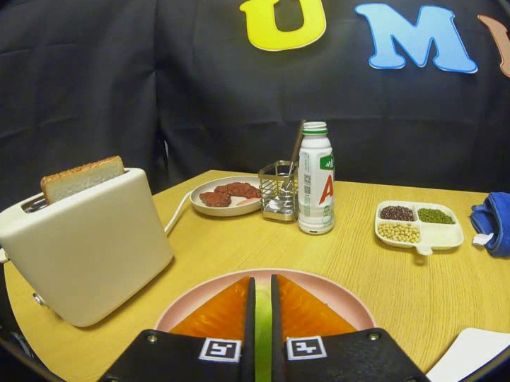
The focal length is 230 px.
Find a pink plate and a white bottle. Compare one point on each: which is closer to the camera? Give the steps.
Pink plate: pixel (347, 296), depth ≈ 18.7 cm
White bottle: pixel (317, 181), depth ≈ 34.0 cm
Depths: 18.7 < 34.0
Closer to the camera: pink plate
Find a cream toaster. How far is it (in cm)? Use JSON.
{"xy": [93, 255], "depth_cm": 18.4}
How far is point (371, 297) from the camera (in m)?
0.21
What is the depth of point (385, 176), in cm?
59.4
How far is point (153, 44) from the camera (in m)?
0.72
